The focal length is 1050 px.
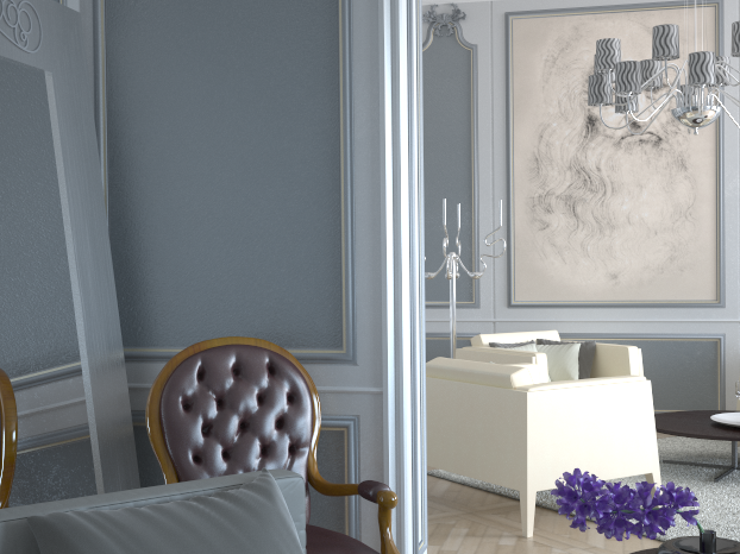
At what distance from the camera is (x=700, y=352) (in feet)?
20.9

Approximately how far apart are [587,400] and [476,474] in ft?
1.74

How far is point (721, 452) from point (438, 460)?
194 centimetres

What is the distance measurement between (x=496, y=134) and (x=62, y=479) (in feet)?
14.5

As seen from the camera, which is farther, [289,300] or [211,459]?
[289,300]

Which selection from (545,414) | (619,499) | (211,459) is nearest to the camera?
(619,499)

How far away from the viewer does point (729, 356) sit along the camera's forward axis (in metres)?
6.32

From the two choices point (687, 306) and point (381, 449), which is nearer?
point (381, 449)

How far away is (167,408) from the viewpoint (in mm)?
2806

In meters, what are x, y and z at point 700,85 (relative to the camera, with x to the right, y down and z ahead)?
(1.44, -0.84, 4.60)

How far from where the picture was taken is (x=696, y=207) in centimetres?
635

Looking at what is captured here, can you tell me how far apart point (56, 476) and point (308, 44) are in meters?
1.41

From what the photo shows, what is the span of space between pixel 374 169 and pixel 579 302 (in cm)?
370

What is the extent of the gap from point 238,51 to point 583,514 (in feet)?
5.79

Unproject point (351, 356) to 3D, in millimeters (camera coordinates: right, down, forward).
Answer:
(-54, 231, 3077)

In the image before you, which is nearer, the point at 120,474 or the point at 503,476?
the point at 120,474

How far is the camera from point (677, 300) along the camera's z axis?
6.38 m

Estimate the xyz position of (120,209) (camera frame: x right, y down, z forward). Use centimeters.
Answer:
(-77, -21, 325)

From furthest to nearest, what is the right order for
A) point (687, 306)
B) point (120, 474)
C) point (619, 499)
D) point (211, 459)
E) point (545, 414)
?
point (687, 306), point (545, 414), point (120, 474), point (211, 459), point (619, 499)

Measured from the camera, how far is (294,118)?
10.2 feet

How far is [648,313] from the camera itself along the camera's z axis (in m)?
6.42

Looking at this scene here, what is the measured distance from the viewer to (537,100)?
6.55m

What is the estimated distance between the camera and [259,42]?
3.14m
